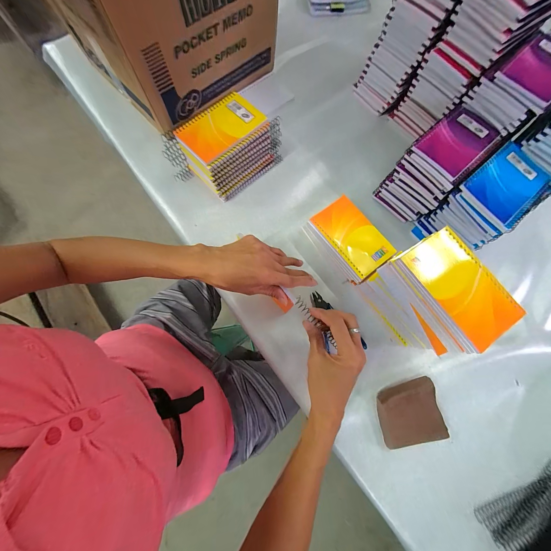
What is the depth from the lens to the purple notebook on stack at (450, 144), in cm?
37.5
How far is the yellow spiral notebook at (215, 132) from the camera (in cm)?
37.5
